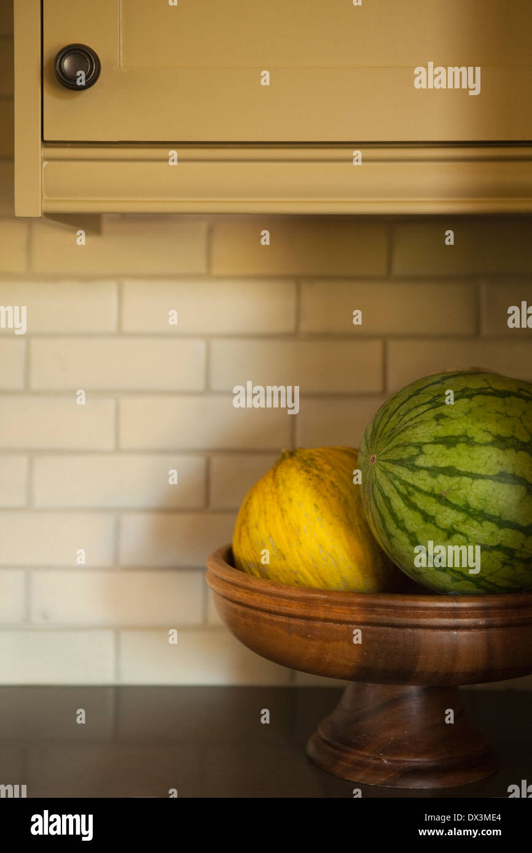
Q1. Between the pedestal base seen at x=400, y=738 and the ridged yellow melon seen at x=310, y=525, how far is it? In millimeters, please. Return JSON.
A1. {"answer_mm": 183}

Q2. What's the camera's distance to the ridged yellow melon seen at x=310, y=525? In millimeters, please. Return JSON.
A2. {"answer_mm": 894}

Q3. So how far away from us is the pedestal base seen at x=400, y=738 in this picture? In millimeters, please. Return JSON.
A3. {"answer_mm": 904}

